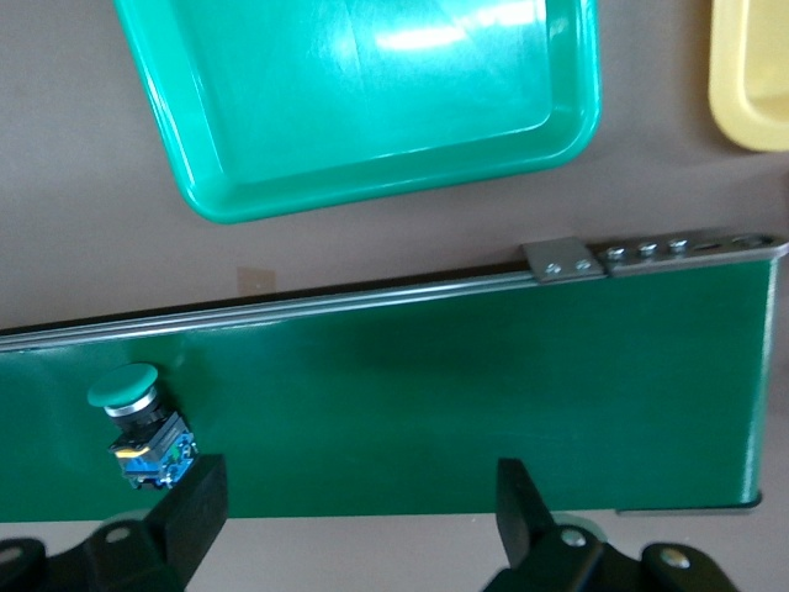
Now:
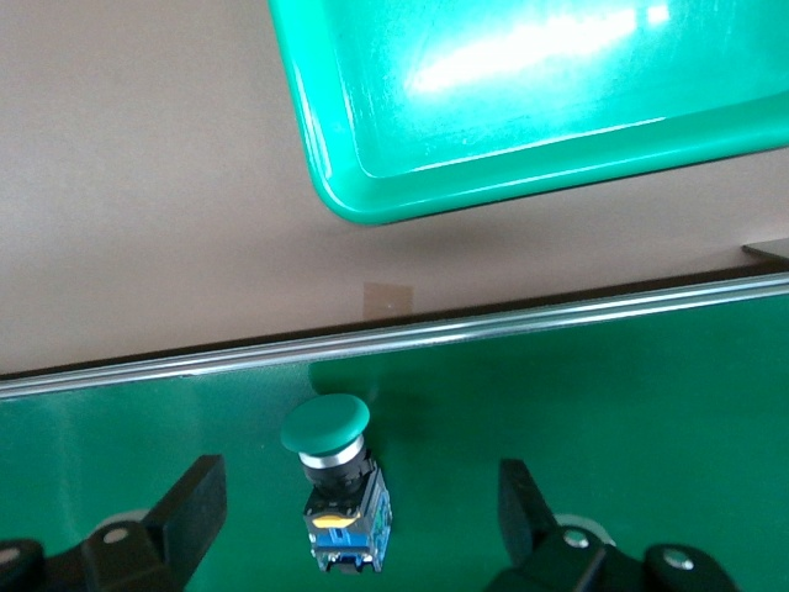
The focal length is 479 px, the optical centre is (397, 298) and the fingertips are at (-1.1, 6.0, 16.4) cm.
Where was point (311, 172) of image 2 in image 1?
[176, 181]
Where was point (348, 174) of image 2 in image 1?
[208, 183]
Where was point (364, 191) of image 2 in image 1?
[221, 197]
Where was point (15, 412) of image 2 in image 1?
out of view
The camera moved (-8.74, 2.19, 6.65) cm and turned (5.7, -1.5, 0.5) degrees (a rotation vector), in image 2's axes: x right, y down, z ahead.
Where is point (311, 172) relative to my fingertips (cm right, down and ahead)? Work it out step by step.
Same point in image 1: (176, 181)
Lens distortion: small
Corrected for the turn = (176, 181) rotated by (-5.7, 1.5, -0.5) degrees = (194, 233)
Shift in x = 194 - 311 = -117 px
Pixels from centre = 194 - 397 = -203 px
Depth = (focal length * move right - pixels from centre * move ahead) / shift = (479 * (-8.74) - (-203) * 6.65) / (-117) = (-4186.46 - (-1349.95)) / (-117) = -2836.51 / (-117) = 24.2 cm
Right of the camera = (x - centre x) * depth / focal length = (311 - 397) * 24.2 / 479 = -4.3 cm
Down from the camera = (y - centre y) * depth / focal length = (172 - 298) * 24.2 / 479 = -6.4 cm
From the fingertips = (right, down, depth) - fingertips = (-4.3, -6.4, 24.2) - (-1.1, 6.0, 16.4) = (-3.2, -12.4, 7.8) cm
Between the fingers? no
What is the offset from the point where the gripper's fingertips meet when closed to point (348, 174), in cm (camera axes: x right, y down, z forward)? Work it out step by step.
Same point in image 1: (208, 183)
Lens distortion: small
Corrected for the turn = (208, 183) rotated by (-5.7, 1.5, -0.5) degrees = (225, 235)
Shift in x = 225 - 348 = -123 px
Pixels from centre = 225 - 397 = -172 px
Depth = (focal length * move right - pixels from centre * move ahead) / shift = (479 * (-8.74) - (-172) * 6.65) / (-123) = (-4186.46 - (-1143.8)) / (-123) = -3042.66 / (-123) = 24.7 cm
Right of the camera = (x - centre x) * depth / focal length = (348 - 397) * 24.7 / 479 = -2.5 cm
Down from the camera = (y - centre y) * depth / focal length = (174 - 298) * 24.7 / 479 = -6.4 cm
From the fingertips = (right, down, depth) - fingertips = (-2.5, -6.4, 24.7) - (-1.1, 6.0, 16.4) = (-1.4, -12.4, 8.3) cm
Between the fingers? no
